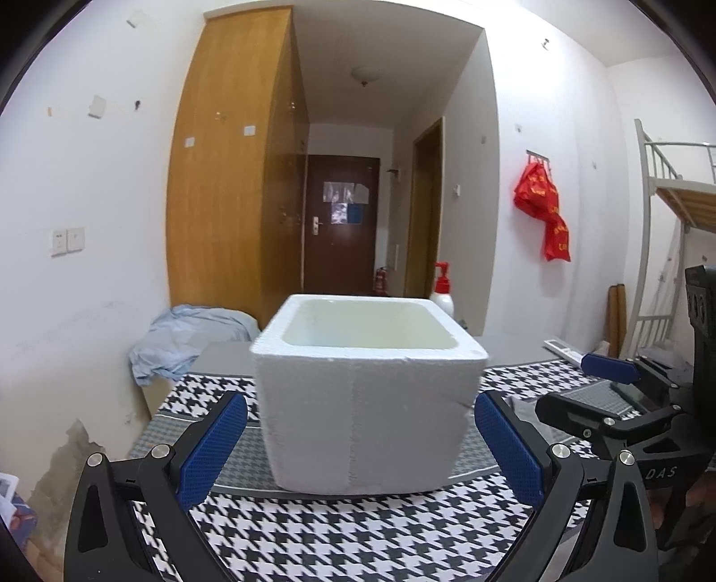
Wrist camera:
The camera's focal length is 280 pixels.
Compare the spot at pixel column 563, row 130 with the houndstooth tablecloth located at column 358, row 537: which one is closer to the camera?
The houndstooth tablecloth located at column 358, row 537

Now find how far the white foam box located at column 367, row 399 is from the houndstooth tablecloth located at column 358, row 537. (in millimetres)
139 mm

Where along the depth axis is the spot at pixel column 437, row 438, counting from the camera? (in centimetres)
21.2 cm

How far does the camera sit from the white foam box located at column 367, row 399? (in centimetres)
19.4 cm

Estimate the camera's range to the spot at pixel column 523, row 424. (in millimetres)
79 mm

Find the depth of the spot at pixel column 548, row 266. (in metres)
1.452 m

